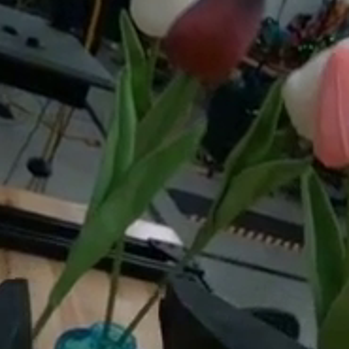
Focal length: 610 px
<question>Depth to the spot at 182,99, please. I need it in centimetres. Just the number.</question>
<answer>27.7</answer>
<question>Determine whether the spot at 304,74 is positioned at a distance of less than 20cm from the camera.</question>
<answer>no</answer>
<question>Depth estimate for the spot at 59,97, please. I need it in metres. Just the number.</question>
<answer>1.024</answer>
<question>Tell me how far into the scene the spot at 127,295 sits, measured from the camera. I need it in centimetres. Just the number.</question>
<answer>67.4</answer>
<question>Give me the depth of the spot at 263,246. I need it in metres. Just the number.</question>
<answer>3.560</answer>
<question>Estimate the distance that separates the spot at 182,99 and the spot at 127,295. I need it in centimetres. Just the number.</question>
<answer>43.4</answer>
